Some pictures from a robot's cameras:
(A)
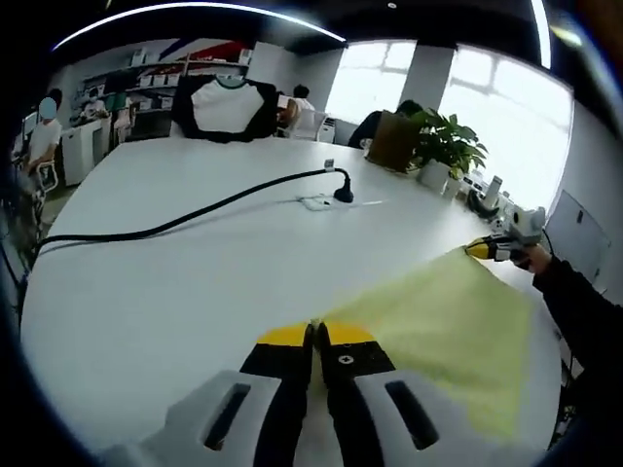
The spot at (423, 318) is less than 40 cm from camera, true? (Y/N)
Y
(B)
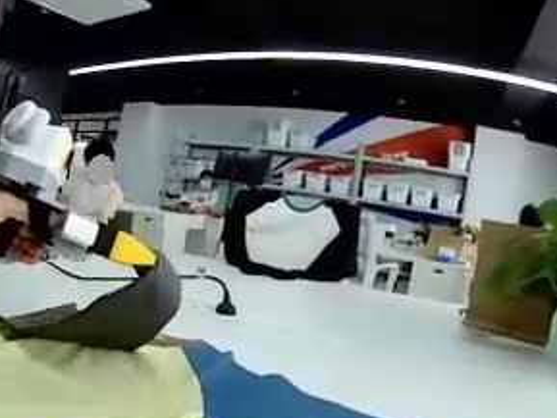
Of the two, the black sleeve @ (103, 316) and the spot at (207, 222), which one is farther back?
The spot at (207, 222)
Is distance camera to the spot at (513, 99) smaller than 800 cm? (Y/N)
Y
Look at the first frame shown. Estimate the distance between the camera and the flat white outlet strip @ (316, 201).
34.0 cm
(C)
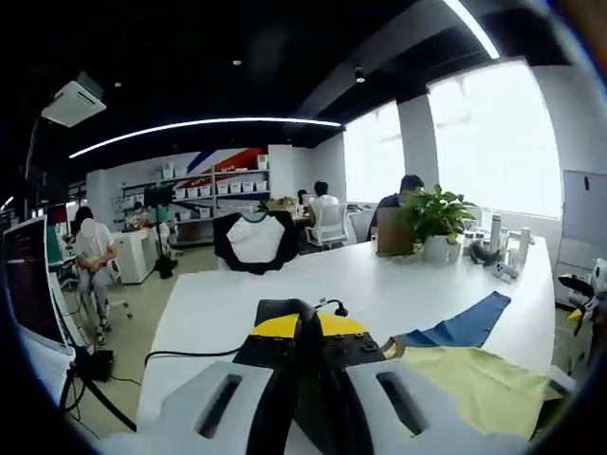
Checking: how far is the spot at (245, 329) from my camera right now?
46.1 cm
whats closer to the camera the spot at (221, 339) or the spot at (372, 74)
The spot at (221, 339)
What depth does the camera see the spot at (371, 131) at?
347.6 cm
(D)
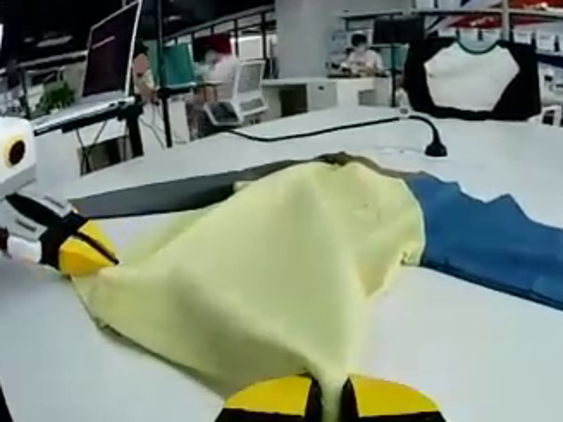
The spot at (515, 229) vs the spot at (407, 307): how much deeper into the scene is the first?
5.7 cm
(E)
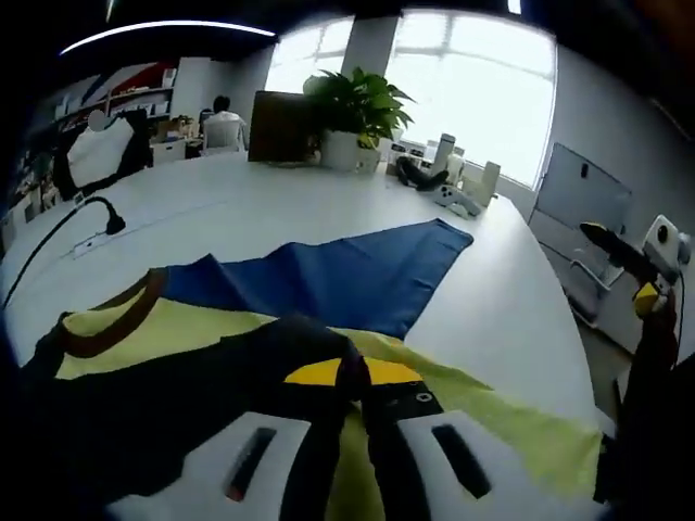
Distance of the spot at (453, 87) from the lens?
161.9 cm
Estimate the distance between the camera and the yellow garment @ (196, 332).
11.9 cm
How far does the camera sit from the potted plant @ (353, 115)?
58.5 cm
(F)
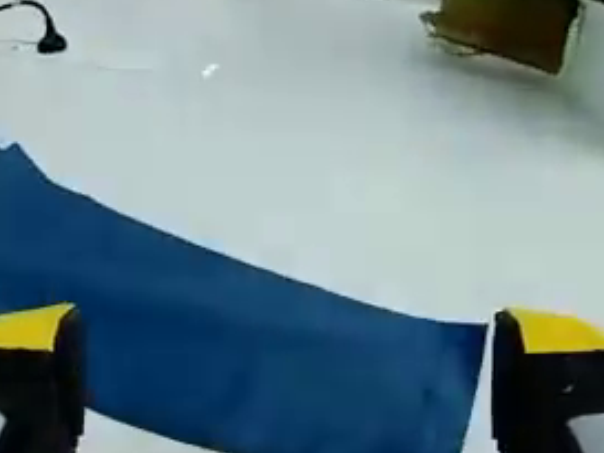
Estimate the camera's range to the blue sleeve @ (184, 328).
20.1 cm
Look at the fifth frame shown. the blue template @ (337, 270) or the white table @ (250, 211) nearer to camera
The blue template
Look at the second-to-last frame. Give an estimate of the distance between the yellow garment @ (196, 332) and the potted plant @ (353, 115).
67.0 cm
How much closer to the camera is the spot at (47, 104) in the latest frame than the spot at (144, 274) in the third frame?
199.6 cm
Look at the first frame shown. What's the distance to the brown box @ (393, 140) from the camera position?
79.8 cm
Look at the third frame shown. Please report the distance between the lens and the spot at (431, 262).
82.6 cm
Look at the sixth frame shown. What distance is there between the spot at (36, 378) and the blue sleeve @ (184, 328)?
12.2 cm
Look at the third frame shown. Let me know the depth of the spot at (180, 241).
409.2 cm
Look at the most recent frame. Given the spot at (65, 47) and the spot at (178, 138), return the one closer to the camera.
The spot at (178, 138)
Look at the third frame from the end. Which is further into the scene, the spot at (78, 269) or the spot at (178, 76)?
The spot at (178, 76)
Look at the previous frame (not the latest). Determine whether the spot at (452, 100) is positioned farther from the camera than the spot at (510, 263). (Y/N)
Y
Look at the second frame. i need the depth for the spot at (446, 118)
520.0 cm
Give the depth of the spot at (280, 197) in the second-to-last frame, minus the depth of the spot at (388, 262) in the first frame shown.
13.3 cm
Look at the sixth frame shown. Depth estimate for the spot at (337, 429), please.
17.0 cm
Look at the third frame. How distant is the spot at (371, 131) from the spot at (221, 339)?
399.2 cm
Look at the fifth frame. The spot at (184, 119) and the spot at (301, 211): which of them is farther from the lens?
The spot at (184, 119)
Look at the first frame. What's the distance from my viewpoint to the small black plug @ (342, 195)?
36.8 cm
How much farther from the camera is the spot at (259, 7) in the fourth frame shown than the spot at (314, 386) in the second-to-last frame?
612.2 cm
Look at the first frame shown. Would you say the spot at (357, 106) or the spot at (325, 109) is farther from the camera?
The spot at (325, 109)
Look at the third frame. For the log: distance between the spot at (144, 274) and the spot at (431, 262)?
371.1 cm
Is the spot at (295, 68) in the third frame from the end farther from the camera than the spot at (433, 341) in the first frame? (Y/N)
Y
